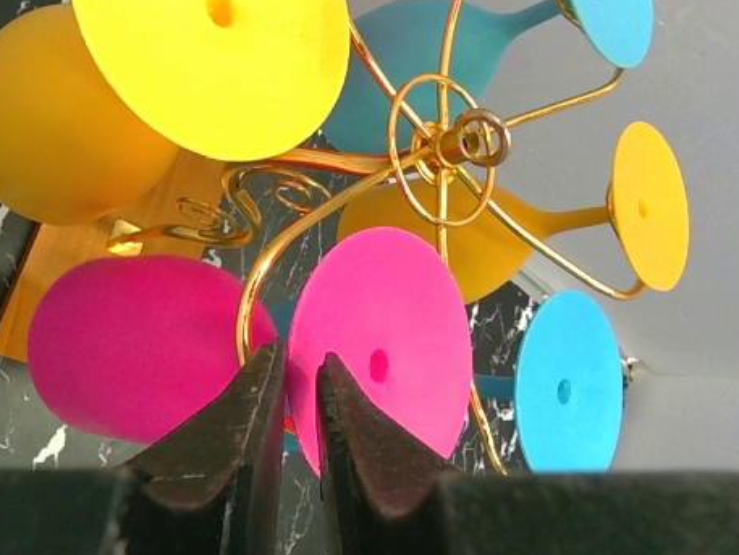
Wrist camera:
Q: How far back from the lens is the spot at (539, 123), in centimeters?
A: Around 57.7 cm.
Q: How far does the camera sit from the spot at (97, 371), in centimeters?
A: It's about 22.3 cm away.
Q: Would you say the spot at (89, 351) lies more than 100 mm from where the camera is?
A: yes
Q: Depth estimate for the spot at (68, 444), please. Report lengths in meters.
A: 0.432 m, roughly.
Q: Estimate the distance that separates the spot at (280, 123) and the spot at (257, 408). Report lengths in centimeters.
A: Looks like 8.1 cm.
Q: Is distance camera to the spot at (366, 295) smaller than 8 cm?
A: no
